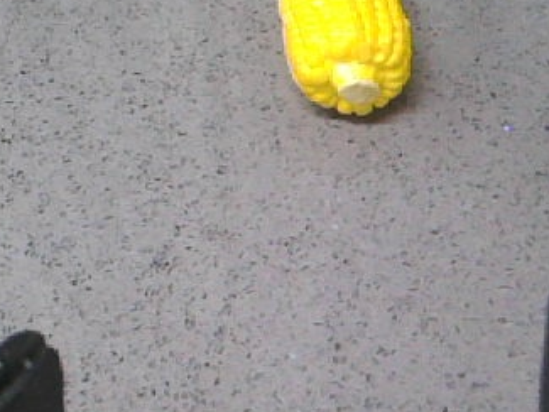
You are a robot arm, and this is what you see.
What's the distance from my viewpoint to pixel 43,370?
a) 10.9 centimetres
b) 41.5 centimetres
c) 21.2 centimetres
a
distance camera pixel 355,63
a) 31.5 centimetres
b) 14.9 centimetres
c) 3.3 centimetres
d) 7.0 centimetres
a
Estimate the camera's range to pixel 397,220.
a) 53.2 centimetres
b) 31.9 centimetres
b
How far away does pixel 320,112 sit from the point where this was shot?
a) 34.7 centimetres
b) 7.2 centimetres
c) 12.2 centimetres
d) 20.6 centimetres
a
